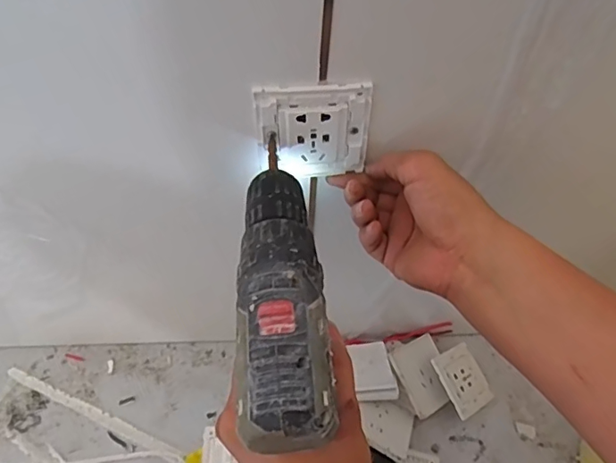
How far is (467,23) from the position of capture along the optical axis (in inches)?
14.10

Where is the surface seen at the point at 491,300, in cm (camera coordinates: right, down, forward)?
(11.3, 4.2, 31.7)

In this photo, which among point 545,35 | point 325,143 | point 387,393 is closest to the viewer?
point 545,35

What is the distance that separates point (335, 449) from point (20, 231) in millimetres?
362

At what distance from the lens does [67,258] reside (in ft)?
1.703

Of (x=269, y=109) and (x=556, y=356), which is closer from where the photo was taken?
(x=556, y=356)

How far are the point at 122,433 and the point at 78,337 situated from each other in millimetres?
148

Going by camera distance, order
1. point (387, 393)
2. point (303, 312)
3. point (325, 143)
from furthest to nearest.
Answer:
point (387, 393) > point (325, 143) > point (303, 312)

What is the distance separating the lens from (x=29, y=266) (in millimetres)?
521

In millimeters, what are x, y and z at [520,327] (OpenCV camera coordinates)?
(126, 57, 306)

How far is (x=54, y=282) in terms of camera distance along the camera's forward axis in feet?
1.813

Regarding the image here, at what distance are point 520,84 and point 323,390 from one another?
0.248 metres

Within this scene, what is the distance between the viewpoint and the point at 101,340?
0.708m

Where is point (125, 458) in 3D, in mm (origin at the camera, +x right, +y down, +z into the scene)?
(-223, 276, 630)

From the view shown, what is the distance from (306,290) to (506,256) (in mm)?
129

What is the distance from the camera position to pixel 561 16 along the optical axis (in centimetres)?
31.3

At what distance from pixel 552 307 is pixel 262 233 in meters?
0.171

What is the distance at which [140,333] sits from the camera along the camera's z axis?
69.4cm

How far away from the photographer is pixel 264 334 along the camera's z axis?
26.2cm

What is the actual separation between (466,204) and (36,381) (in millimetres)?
608

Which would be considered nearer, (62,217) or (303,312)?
(303,312)

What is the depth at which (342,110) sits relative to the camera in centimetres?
36.2

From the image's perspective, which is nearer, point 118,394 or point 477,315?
point 477,315
